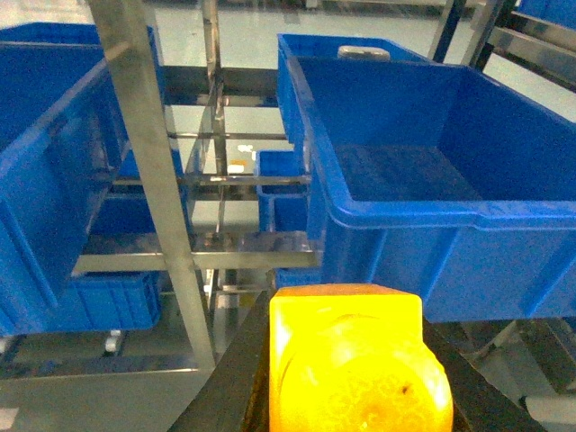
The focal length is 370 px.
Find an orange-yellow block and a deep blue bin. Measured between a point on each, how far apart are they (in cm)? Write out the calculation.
Orange-yellow block: pixel (352, 360), depth ≈ 6.0 cm
Deep blue bin: pixel (424, 172), depth ≈ 70.2 cm
Difference in the image plane ≈ 26.8 cm
Depth difference = 70.2 - 6.0 = 64.2 cm
Straight-line distance = √(difference in the image plane² + depth difference²) = √(26.8² + 64.2²) = 69.6 cm
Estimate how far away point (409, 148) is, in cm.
77.9
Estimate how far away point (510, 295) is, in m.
0.393
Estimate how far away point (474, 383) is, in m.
0.066
